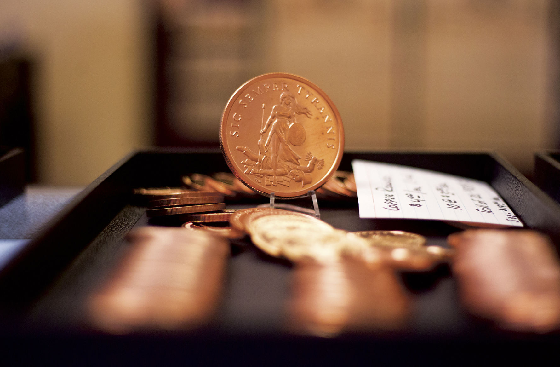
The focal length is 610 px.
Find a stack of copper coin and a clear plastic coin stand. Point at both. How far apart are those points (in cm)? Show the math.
Stack of copper coin: pixel (185, 203), depth ≈ 19.8 cm
Clear plastic coin stand: pixel (298, 207), depth ≈ 20.9 cm
Difference in the image plane ≈ 3.7 cm
Depth difference = 20.9 - 19.8 = 1.1 cm
Distance = √(difference in the image plane² + depth difference²) = √(3.7² + 1.1²) = 3.9 cm
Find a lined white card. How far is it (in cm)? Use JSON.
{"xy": [426, 195], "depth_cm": 20.7}
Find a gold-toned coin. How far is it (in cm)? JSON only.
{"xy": [281, 135], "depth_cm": 20.0}
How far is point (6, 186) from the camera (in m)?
0.213
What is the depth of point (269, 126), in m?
0.200
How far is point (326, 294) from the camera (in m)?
0.140
